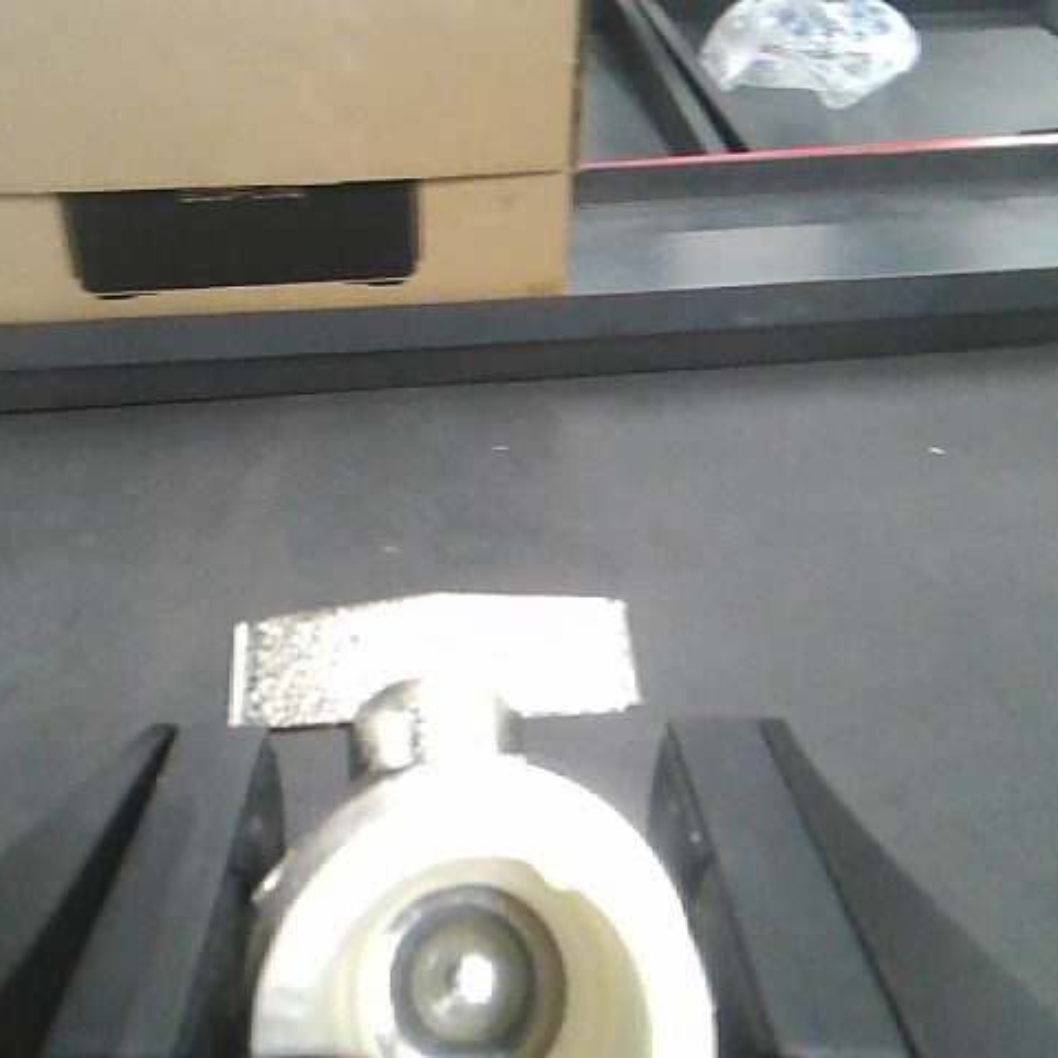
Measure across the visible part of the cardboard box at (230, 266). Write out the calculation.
True size ≈ 8.5 cm
Endpoints: (228, 195), (232, 309)
Size in pixels = √((232 - 228)² + (309 - 195)²) = 114 px
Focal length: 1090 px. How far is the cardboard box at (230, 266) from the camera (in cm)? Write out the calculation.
Depth = focal length · true size / size in pixels = 1090 · 8.5 / 114 = 81.3 cm
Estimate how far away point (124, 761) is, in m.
0.107
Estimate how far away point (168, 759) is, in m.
0.108
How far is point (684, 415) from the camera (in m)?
0.818
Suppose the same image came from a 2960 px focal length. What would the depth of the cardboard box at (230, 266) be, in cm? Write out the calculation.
Depth = focal length · true size / size in pixels = 2960 · 8.5 / 114 = 220.7 cm
